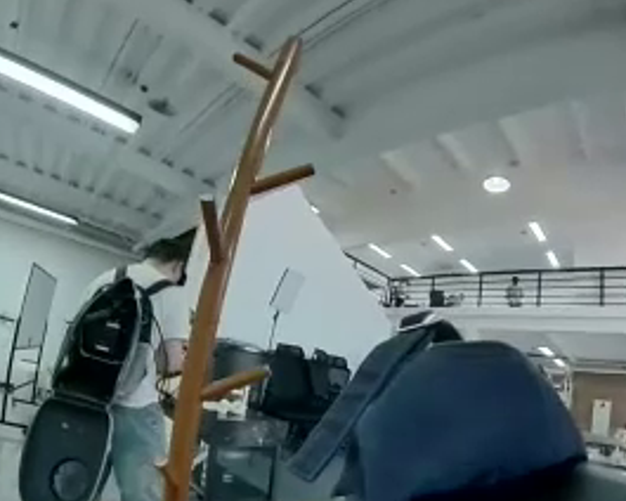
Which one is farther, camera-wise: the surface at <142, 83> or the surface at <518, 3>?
surface at <142, 83>
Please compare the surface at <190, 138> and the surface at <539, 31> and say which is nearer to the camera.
surface at <539, 31>
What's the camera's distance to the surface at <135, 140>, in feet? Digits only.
10.9
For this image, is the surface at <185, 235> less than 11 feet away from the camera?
nope
